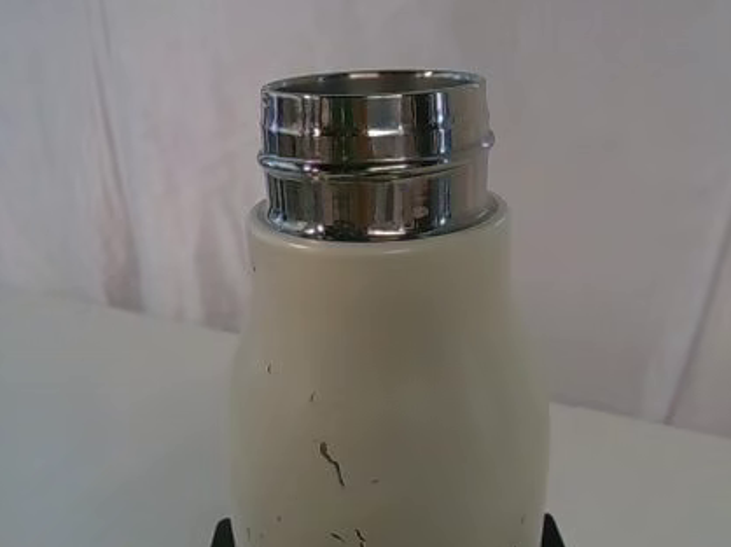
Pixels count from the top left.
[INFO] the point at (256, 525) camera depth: 13.6 cm
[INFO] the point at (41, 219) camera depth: 75.6 cm
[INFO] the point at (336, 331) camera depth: 11.7 cm
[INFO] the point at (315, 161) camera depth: 11.4 cm
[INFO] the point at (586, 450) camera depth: 41.0 cm
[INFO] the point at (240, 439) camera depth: 13.6 cm
